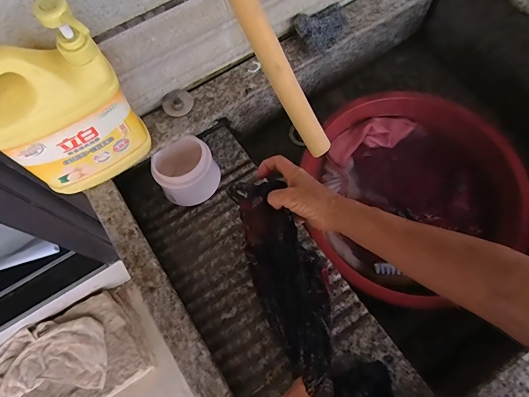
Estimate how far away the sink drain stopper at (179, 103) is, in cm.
55.7
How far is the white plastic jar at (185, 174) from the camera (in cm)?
59.0
